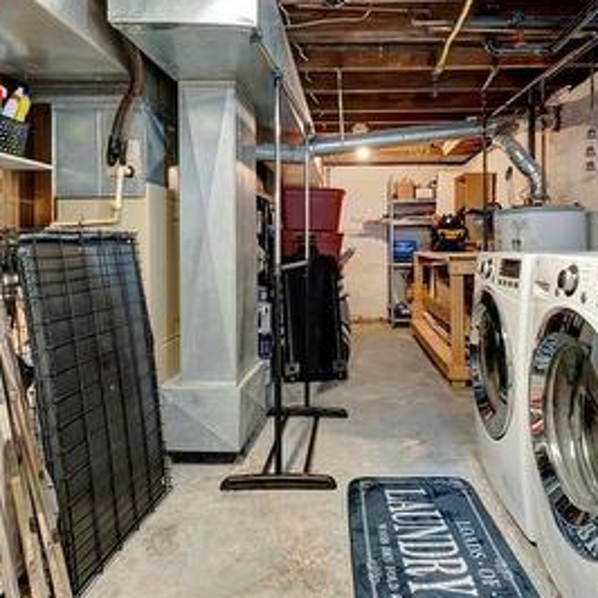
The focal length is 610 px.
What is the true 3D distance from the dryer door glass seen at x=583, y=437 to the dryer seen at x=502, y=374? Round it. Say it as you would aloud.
Forty-three centimetres.

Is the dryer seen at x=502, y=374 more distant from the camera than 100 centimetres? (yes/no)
Yes.

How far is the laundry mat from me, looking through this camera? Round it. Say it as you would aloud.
One hundred sixty-two centimetres.

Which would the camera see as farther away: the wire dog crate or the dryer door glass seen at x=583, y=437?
The wire dog crate.

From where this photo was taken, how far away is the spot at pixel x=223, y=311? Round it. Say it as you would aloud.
Two hundred twenty-four centimetres.

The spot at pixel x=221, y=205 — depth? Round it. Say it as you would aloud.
Two hundred twenty-three centimetres.

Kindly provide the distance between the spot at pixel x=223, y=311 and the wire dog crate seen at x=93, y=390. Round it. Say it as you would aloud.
Sixty-three centimetres.

